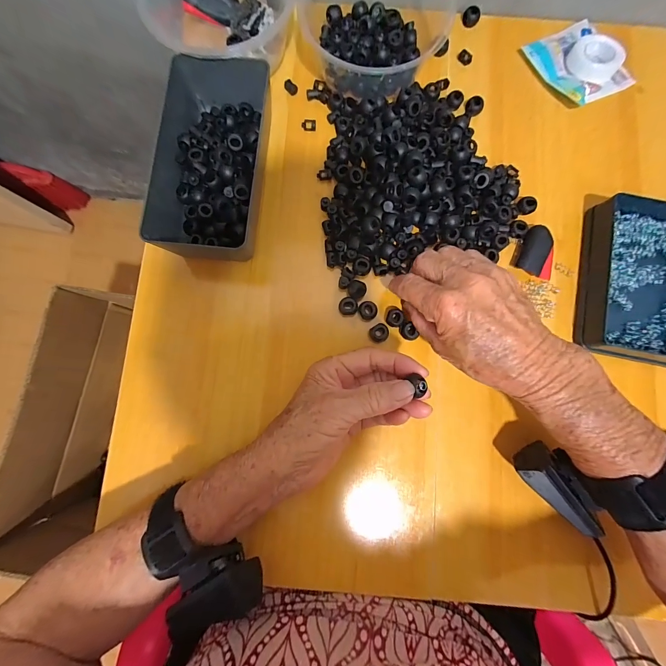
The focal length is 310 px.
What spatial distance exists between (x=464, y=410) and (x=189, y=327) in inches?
10.66

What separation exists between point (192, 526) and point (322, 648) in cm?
13.1

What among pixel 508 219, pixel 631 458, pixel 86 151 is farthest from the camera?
pixel 86 151

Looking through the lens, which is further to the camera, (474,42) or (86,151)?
(86,151)

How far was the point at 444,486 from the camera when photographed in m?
0.285

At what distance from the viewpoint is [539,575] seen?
0.907 ft

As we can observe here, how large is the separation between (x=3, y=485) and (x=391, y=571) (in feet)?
1.989

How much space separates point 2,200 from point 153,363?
86.4 centimetres

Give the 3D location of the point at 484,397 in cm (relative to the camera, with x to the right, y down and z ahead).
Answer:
(14.1, 6.0, 29.3)

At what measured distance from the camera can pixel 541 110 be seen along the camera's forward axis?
1.090 feet

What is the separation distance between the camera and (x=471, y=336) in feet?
0.705

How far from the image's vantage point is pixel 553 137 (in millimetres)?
329

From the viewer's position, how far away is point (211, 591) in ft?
0.699

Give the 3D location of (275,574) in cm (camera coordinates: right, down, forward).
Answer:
(-4.9, 20.8, 27.1)

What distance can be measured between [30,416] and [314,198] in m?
0.587

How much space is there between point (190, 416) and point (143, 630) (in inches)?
7.41

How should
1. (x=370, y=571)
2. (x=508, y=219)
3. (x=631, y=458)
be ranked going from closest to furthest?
(x=631, y=458), (x=370, y=571), (x=508, y=219)

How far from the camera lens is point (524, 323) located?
0.217 metres

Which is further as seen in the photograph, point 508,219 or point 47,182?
point 47,182

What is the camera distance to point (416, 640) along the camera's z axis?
246 mm

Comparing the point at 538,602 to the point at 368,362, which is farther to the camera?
the point at 538,602

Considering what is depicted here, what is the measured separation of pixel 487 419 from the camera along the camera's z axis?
291 mm

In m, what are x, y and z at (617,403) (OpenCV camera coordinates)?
(0.185, 0.045, 0.205)
